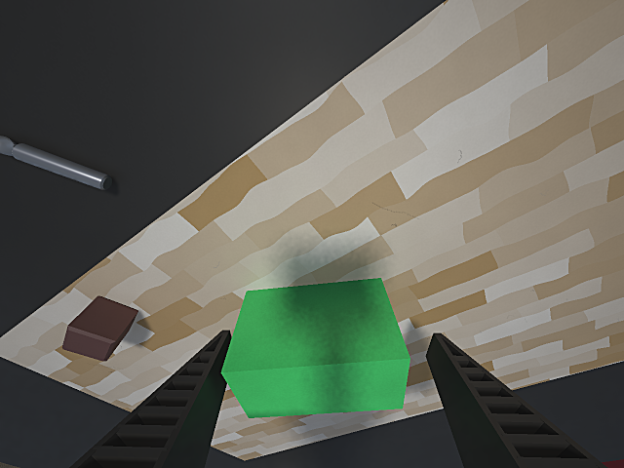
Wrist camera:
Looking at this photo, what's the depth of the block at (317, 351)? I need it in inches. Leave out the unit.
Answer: 3.8
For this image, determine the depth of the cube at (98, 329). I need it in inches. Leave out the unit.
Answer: 4.8
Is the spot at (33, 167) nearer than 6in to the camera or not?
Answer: yes
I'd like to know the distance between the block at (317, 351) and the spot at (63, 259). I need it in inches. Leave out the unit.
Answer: 5.3
